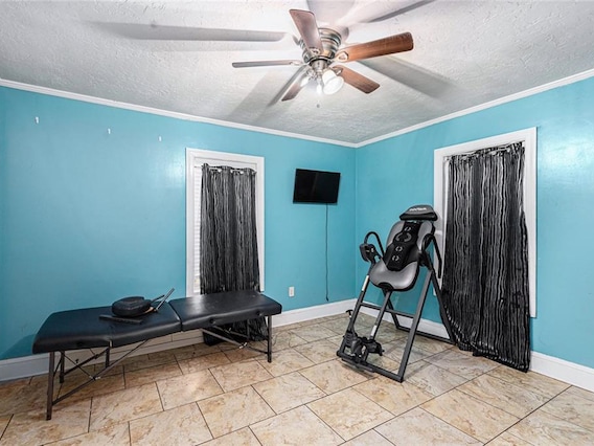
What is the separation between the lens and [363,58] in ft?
6.09

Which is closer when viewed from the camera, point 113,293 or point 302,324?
point 113,293

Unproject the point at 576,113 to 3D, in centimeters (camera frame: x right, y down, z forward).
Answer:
(239, -94, 268)

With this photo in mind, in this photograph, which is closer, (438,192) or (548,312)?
(548,312)

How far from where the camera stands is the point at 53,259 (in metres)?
2.68

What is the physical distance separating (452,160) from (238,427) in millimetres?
3370

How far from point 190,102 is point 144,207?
3.98 feet

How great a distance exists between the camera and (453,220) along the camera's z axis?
3.45 meters

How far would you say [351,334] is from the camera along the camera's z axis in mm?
3005

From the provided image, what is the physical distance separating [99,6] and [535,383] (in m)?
4.27

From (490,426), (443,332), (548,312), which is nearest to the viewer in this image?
(490,426)

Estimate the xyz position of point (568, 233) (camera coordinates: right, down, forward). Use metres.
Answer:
(2.36, 0.10, 2.72)

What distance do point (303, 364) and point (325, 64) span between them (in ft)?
8.65

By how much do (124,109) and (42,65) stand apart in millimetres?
797

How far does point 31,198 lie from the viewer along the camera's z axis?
8.52 ft

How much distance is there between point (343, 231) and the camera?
4.68 metres

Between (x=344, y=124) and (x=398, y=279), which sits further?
(x=344, y=124)

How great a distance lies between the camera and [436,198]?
12.1 feet

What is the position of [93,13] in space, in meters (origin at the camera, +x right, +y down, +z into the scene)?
(-1.21, -1.25, 1.71)

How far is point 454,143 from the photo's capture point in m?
3.53

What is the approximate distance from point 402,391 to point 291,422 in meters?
1.01

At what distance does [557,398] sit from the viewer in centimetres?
246

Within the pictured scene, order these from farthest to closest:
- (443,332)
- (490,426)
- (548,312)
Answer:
(443,332)
(548,312)
(490,426)
